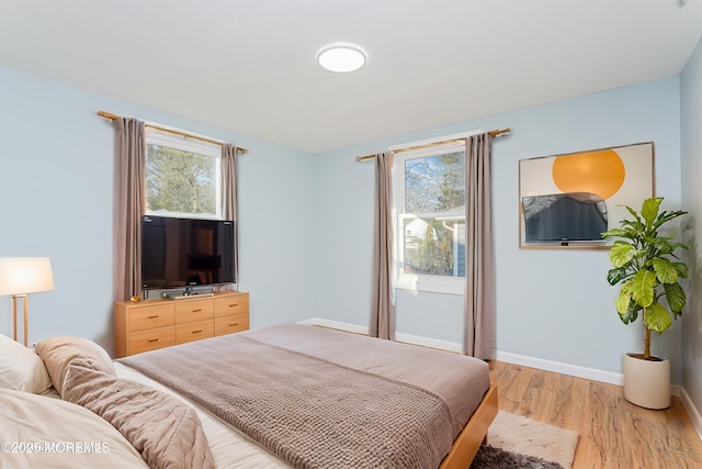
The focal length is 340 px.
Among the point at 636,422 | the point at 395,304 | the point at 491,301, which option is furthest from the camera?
the point at 395,304

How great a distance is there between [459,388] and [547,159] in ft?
8.54

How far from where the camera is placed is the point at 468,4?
77.3 inches

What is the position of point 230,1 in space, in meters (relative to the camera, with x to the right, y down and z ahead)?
(-0.68, -1.33, 1.94)

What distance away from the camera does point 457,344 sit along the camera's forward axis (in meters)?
3.86

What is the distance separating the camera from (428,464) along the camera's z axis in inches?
49.8

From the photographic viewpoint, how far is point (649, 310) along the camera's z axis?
2.48 m

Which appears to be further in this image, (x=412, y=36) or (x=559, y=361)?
(x=559, y=361)

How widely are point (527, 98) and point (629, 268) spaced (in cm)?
173

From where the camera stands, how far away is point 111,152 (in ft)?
10.6

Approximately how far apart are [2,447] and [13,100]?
3.18 meters

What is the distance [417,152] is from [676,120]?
2.34 meters

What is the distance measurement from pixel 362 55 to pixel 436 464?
2478mm

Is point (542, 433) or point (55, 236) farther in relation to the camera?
point (55, 236)

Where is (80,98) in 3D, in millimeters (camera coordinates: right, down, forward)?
(-2414, -1214, 3033)

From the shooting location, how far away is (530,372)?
128 inches

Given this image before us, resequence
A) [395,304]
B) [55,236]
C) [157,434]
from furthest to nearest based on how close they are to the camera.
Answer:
[395,304]
[55,236]
[157,434]

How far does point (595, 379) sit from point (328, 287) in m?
3.30

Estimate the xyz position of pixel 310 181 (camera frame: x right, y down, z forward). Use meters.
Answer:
(-0.62, -0.81, 5.23)

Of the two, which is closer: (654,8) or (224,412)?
(224,412)

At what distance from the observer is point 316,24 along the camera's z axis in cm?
215

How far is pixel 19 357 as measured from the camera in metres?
1.44

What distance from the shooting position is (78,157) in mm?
3020
